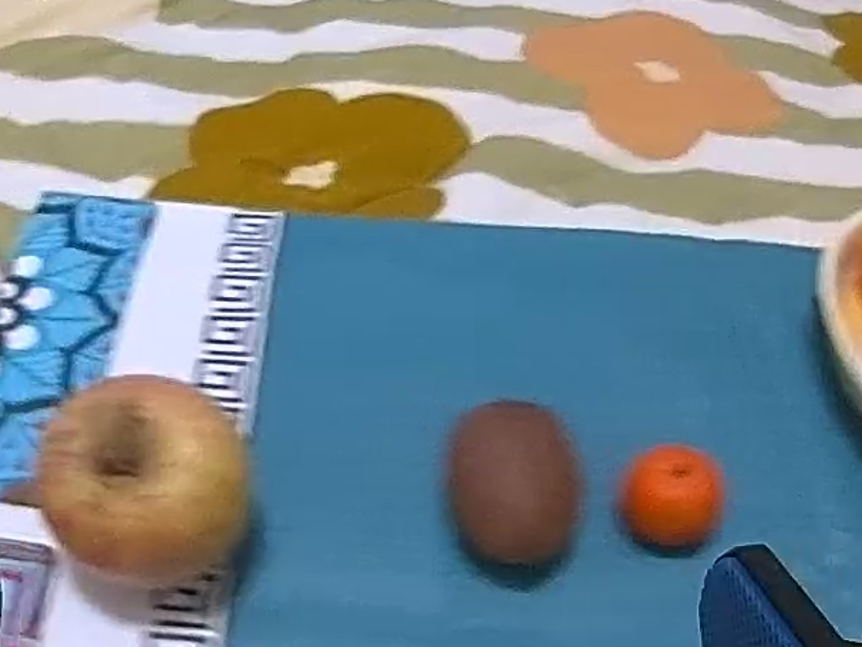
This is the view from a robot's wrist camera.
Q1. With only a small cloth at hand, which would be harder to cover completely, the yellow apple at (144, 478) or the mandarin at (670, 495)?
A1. the yellow apple

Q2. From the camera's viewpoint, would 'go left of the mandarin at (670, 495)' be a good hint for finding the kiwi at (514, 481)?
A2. yes

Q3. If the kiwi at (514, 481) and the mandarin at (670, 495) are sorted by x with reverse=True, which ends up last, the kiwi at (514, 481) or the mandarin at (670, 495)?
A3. the kiwi

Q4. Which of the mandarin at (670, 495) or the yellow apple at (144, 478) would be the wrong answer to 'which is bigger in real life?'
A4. the mandarin

